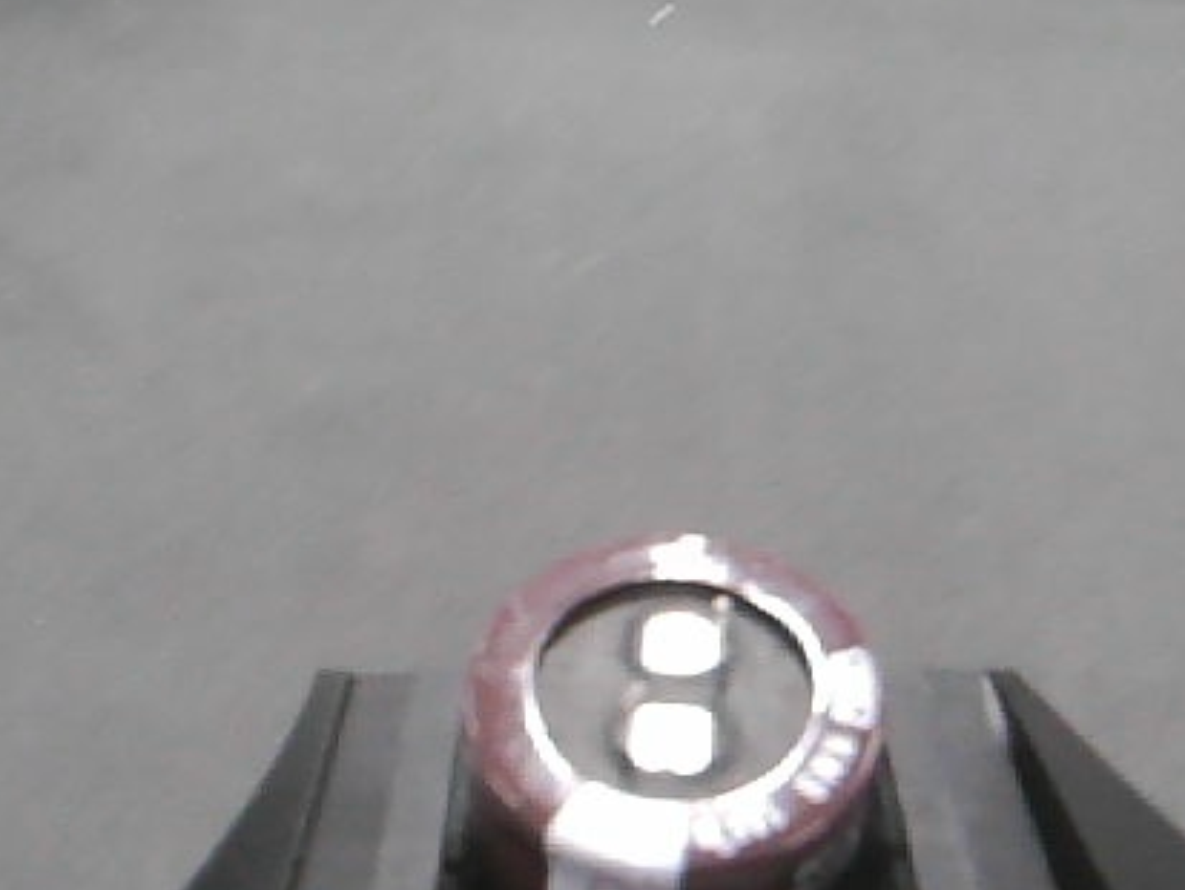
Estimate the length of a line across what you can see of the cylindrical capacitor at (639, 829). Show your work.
Actual size ≈ 2.6 cm
Edge pixels: (474, 829), (859, 829)
Size in pixels = 859 − 474 = 385 px
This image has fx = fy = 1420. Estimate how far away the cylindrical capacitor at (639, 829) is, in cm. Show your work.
Depth = focal length × actual size / size in pixels = 1420 × 2.6 / 385 = 9.6 cm
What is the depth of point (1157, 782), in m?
0.40
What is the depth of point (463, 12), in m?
0.73
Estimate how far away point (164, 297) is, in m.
0.56
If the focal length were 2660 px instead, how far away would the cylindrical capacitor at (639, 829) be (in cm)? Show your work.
Depth = focal length × actual size / size in pixels = 2660 × 2.6 / 385 = 18.0 cm
